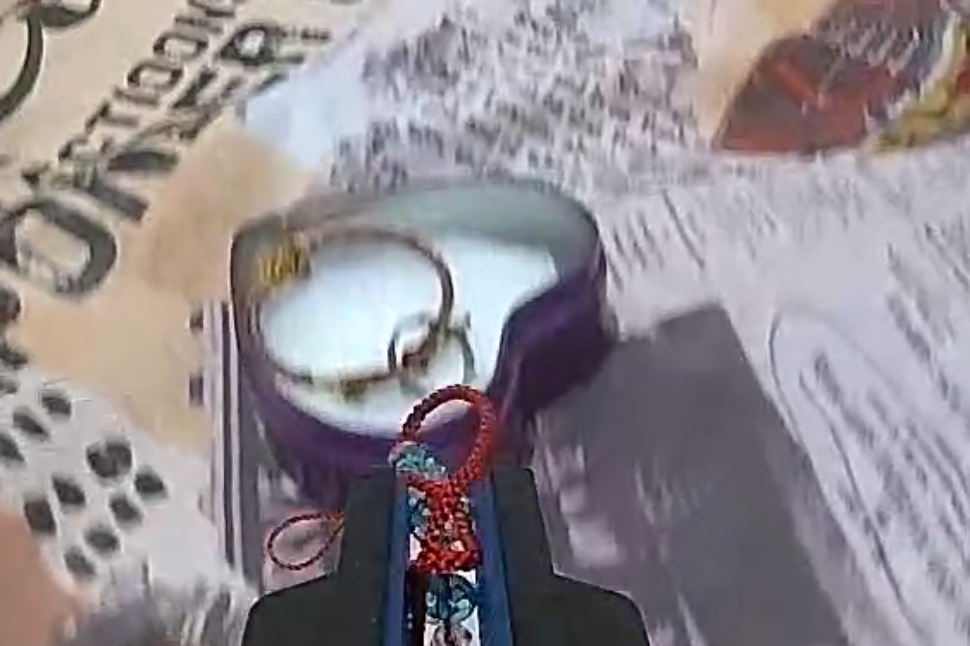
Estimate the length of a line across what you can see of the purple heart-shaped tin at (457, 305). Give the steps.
True size ≈ 9.5 cm
Endpoints: (242, 384), (603, 252)
Size in pixels = sqrt((603 - 242)^2 + (384 - 252)^2) = 384 px
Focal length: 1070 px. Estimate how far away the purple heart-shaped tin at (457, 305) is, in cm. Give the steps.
Distance from the camera = focal length * true size / size in pixels = 1070 * 9.5 / 384 = 26.5 cm
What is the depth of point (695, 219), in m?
0.32
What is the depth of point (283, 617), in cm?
9.4
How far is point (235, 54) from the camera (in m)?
0.40
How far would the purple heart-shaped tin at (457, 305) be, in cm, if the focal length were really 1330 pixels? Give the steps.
Distance from the camera = focal length * true size / size in pixels = 1330 * 9.5 / 384 = 32.9 cm
